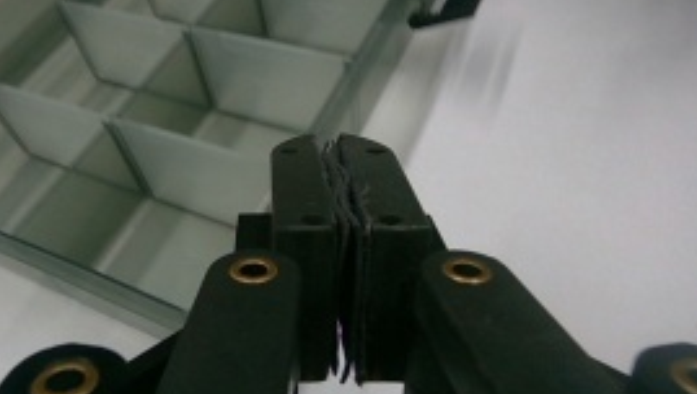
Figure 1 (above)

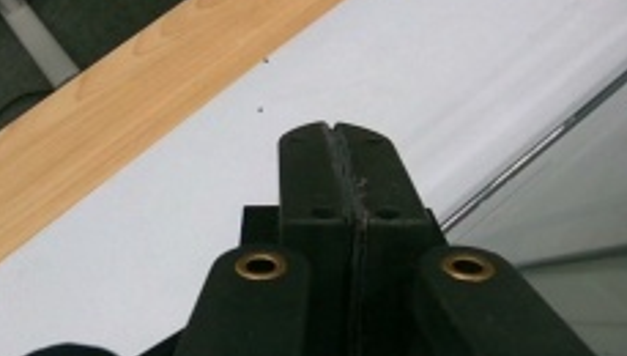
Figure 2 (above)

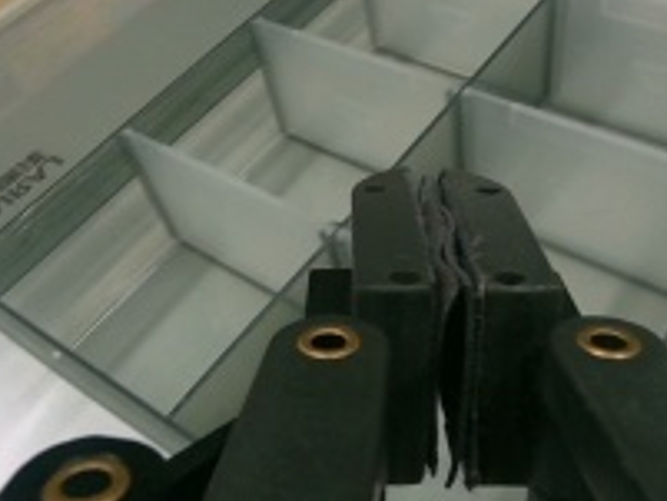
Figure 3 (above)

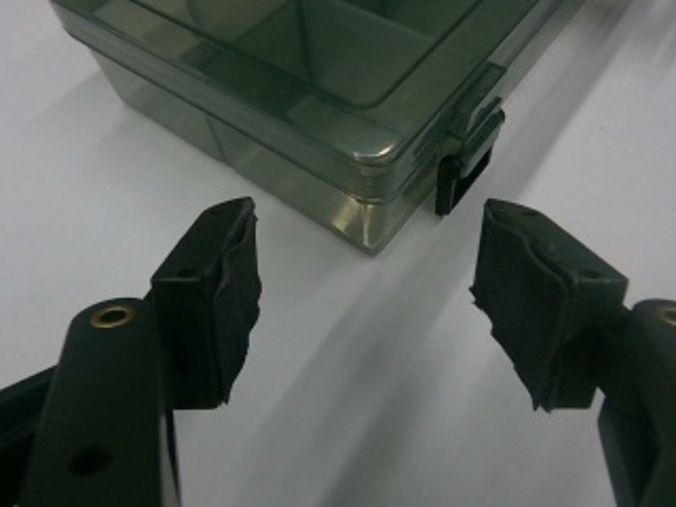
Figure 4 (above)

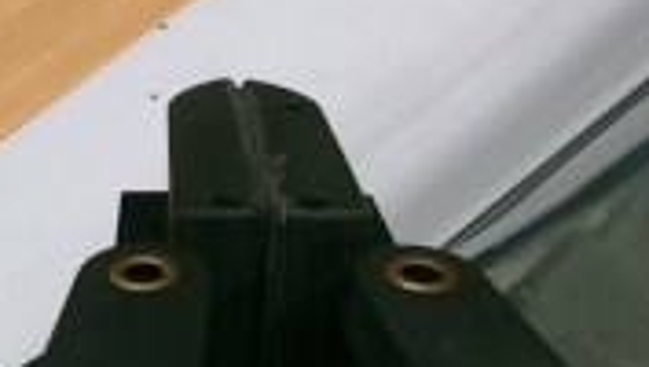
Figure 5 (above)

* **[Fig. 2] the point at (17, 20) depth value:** 145.8 centimetres.
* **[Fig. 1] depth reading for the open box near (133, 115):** 18.3 centimetres.
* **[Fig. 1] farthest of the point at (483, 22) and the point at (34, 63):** The point at (483, 22).
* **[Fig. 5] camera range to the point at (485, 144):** 24.5 centimetres.
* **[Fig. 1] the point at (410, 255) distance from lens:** 8.5 centimetres.
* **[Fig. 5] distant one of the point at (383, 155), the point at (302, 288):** The point at (383, 155).
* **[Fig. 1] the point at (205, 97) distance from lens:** 22.2 centimetres.
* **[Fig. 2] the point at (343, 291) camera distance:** 9.0 centimetres.
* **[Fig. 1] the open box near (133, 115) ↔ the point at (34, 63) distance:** 6.5 centimetres.
